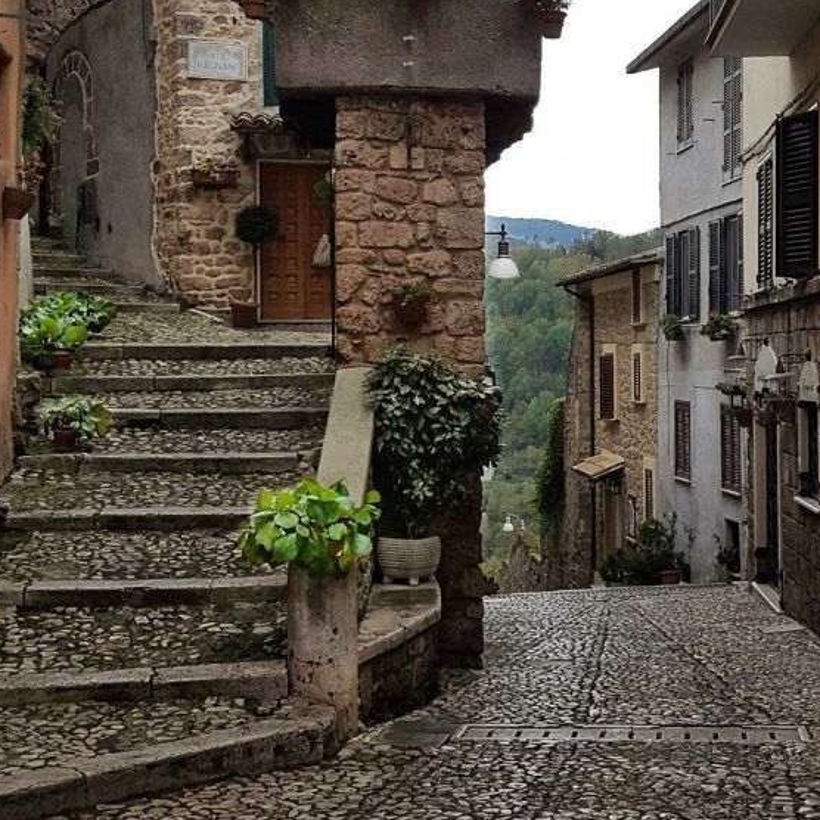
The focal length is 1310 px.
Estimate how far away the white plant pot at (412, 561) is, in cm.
747.7
